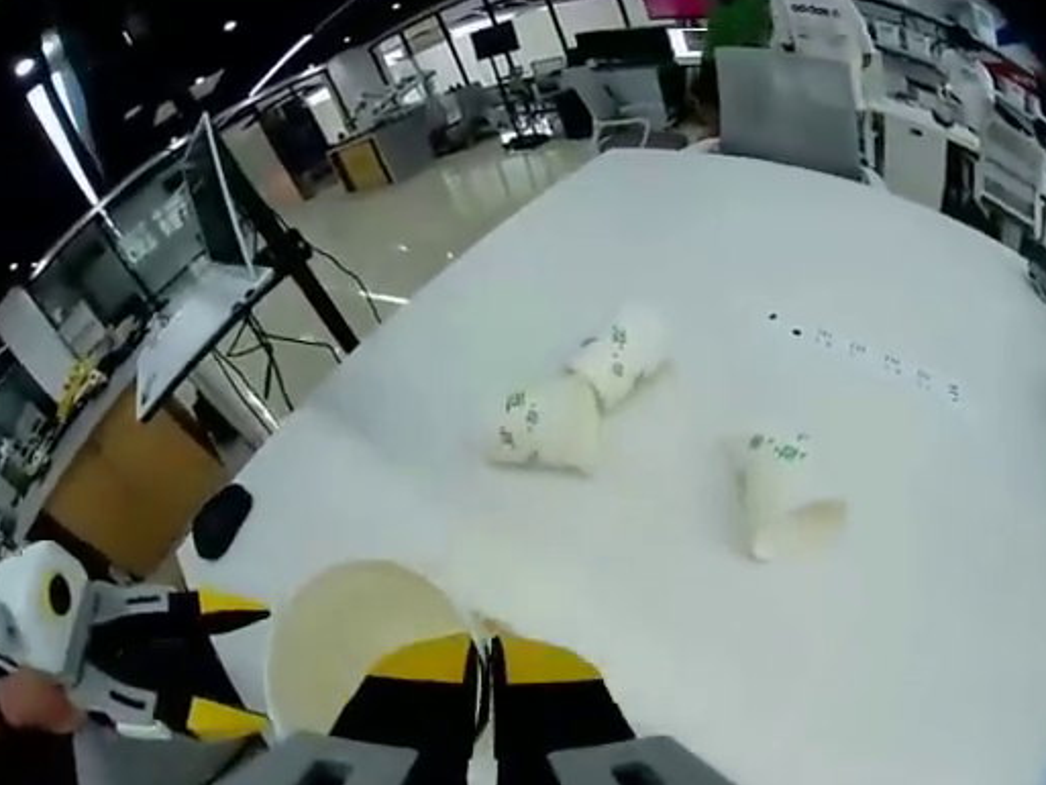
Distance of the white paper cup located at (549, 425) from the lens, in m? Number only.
0.308

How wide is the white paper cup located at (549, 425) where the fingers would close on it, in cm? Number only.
6.1

